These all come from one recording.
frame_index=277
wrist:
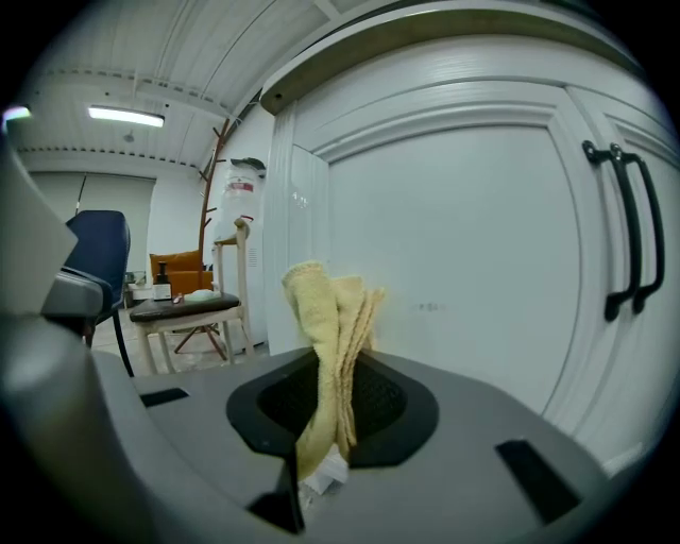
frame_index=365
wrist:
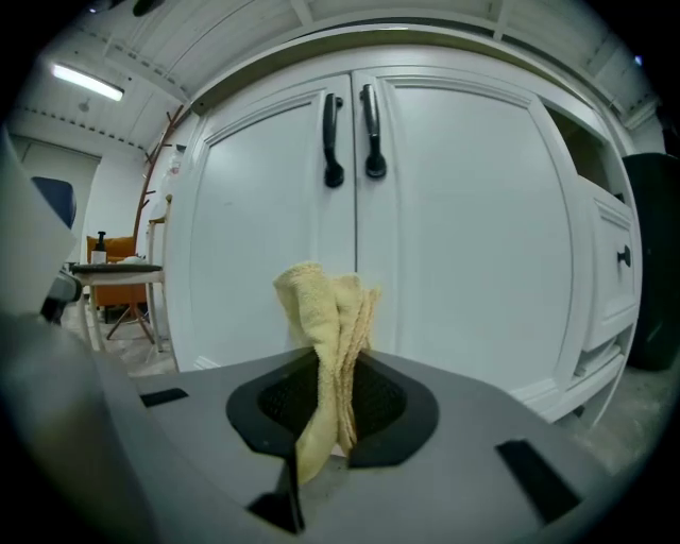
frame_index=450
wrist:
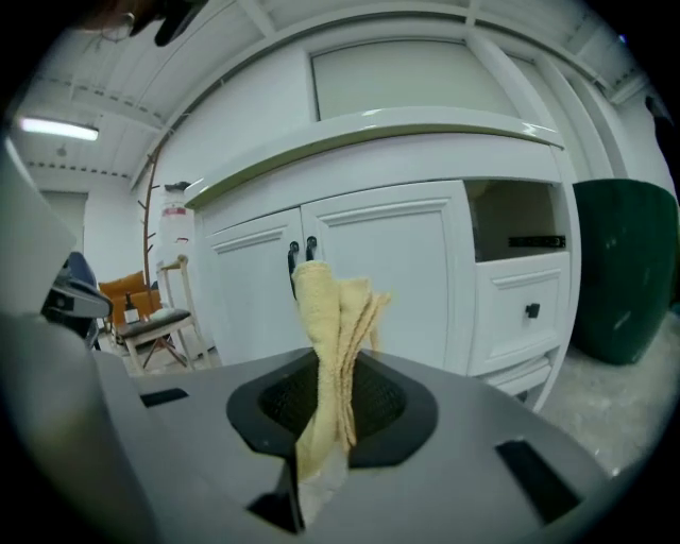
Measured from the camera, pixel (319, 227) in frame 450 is 28 centimeters away.
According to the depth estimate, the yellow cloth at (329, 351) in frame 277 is 9 centimeters from the camera.
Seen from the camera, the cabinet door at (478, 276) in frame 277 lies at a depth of 8 centimeters.
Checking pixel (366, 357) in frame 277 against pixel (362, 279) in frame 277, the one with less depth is pixel (366, 357) in frame 277.
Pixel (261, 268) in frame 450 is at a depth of 32 centimeters.
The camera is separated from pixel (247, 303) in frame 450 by 34 centimeters.
